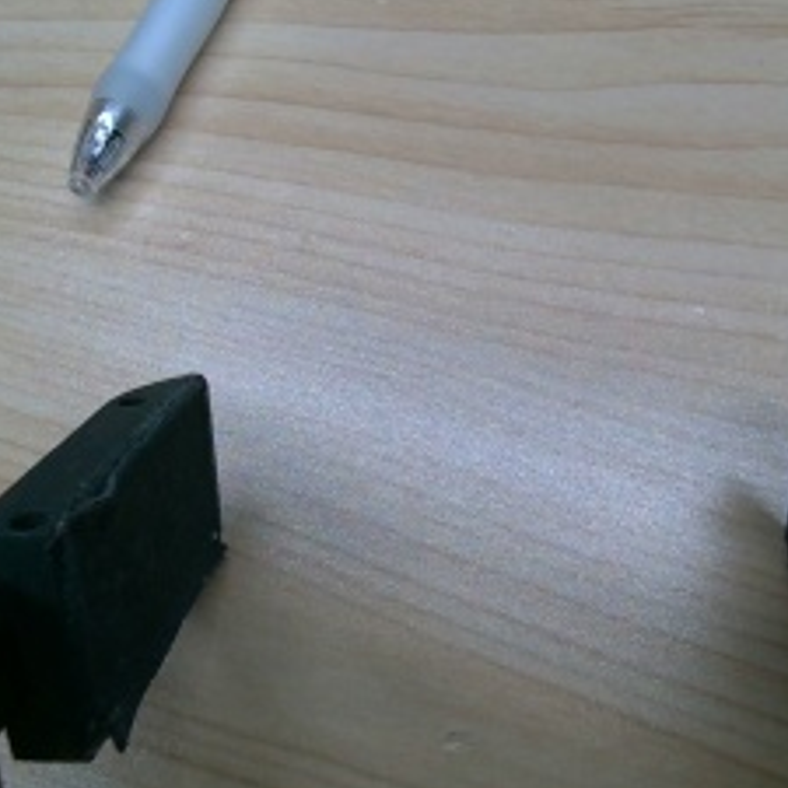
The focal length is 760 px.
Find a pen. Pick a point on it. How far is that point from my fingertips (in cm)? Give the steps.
Where the fingertips would meet: at (500, 443), depth ~ 11.2 cm
Pen: at (134, 92), depth ~ 12.7 cm
Forward = object depth - fingertip depth = 12.7 - 11.2 = 1.5 cm
Right of the fingertips ~ -6.0 cm
Down from the fingertips ~ -5.8 cm
Total distance = sqrt(forward**2 + right**2 + down**2) = sqrt(1.5**2 + (-6.0)**2 + (-5.8)**2) = 8.5 cm
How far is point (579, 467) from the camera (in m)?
0.107
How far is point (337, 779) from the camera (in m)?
0.089
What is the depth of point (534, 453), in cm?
10.8
